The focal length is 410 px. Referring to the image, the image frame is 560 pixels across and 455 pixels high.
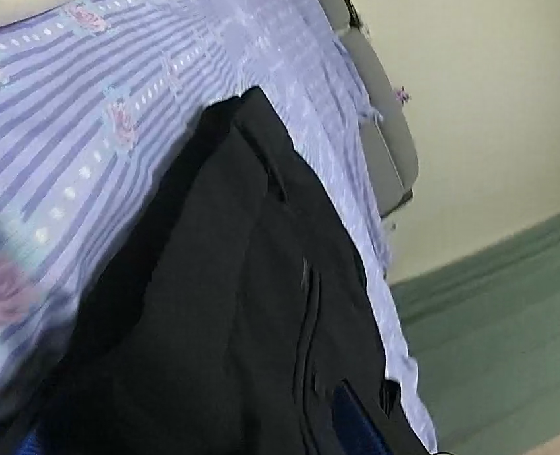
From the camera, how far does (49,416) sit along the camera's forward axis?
74 millimetres

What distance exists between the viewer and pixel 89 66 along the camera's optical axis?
140mm

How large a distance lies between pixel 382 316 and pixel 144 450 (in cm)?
69.0

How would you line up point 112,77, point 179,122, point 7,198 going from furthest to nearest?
point 179,122 → point 112,77 → point 7,198

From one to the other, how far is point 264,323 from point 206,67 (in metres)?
0.200

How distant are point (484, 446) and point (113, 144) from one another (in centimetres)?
188.5

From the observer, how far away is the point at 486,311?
1.986 meters

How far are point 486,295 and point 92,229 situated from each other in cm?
235.0

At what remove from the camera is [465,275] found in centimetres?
228.6

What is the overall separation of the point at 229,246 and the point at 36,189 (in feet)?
0.236

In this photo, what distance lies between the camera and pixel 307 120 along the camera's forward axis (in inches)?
27.64

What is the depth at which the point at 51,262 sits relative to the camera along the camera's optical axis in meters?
0.092

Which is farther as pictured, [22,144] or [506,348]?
[506,348]

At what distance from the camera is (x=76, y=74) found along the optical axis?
0.129m

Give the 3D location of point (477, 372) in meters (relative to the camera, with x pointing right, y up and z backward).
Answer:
(0.992, -0.658, -1.723)

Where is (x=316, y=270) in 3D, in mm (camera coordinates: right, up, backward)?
(23, -26, -249)

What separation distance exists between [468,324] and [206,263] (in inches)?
85.75

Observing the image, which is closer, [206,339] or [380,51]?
[206,339]

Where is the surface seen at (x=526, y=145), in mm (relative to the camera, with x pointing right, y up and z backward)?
(1567, 549, -2175)

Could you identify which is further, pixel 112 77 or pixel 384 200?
pixel 384 200

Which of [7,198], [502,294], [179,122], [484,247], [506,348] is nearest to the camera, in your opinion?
[7,198]

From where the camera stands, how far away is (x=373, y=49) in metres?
1.985

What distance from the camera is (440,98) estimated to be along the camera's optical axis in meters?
2.098
